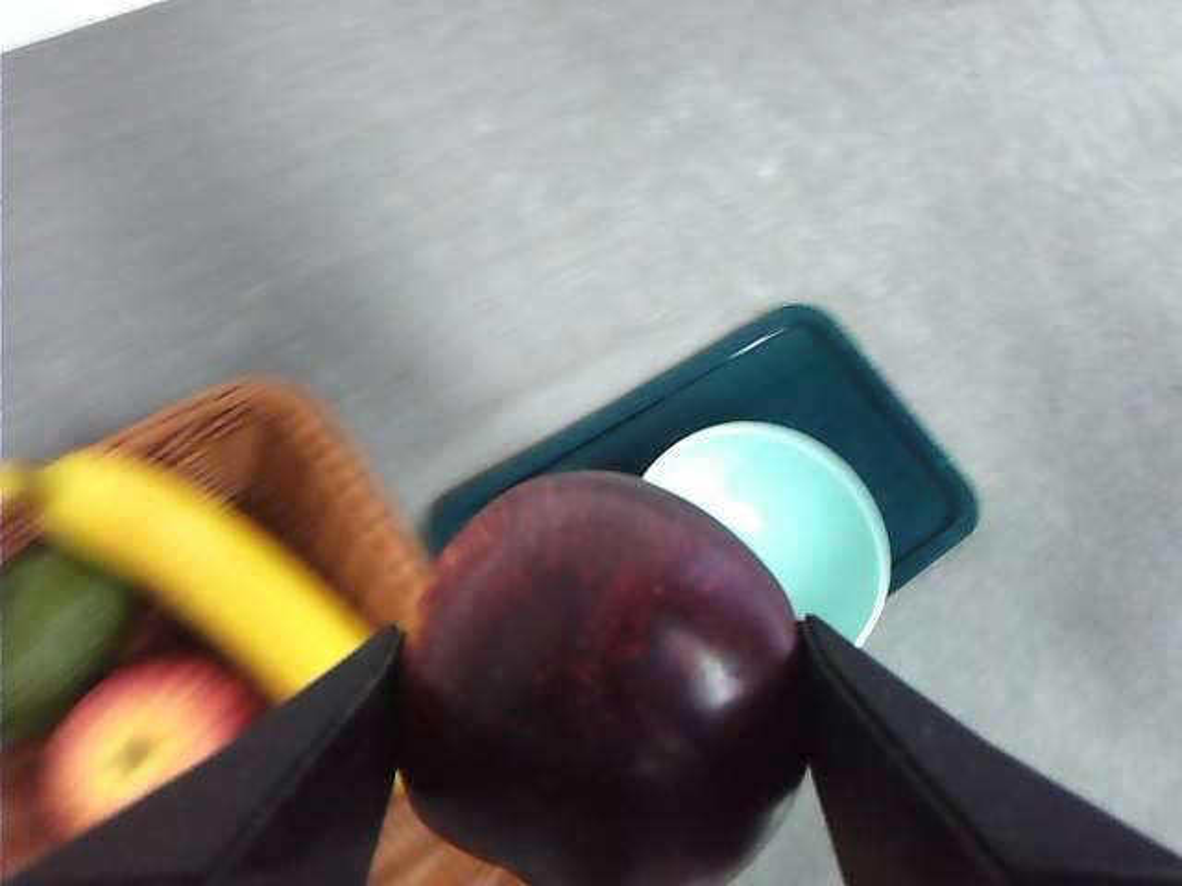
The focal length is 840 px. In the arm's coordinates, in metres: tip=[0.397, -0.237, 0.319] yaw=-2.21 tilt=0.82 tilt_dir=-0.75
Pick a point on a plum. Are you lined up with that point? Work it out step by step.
Plum: at (601, 696)
Where the gripper would land if lowered vertically: (611, 645)
Error right in the picture ≈ -0.005 m
Error up in the picture ≈ -0.012 m
Picture right, in the arm's axes = (cos(yaw), sin(yaw)) = (cos(-2.21), sin(-2.21)) = (-0.597, -0.803)
Picture up, in the arm's axes = (-sin(yaw), cos(yaw)) = (0.803, -0.597)
Move = error right · picture right + error up · picture up = -0.005 · (-0.597, -0.803) + (-0.012) · (0.803, -0.597) = (-0.007, 0.011) m
Goal = tip + move = (0.397, -0.237) + (-0.007, 0.011) = (0.390, -0.226) m
Length of the move = √((-0.007)² + 0.011²) = 0.013 m
Lined up (within 0.02 m)? 0.013 < 0.02, so yes
